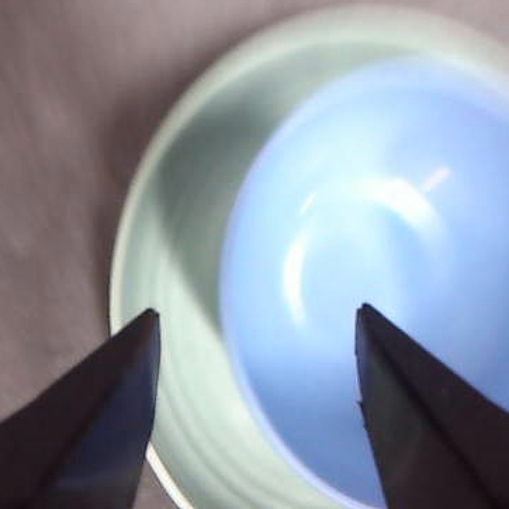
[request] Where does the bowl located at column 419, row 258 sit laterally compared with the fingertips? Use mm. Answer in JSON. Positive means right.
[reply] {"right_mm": 63}
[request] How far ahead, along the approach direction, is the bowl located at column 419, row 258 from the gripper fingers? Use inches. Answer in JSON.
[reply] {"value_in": 4.8}
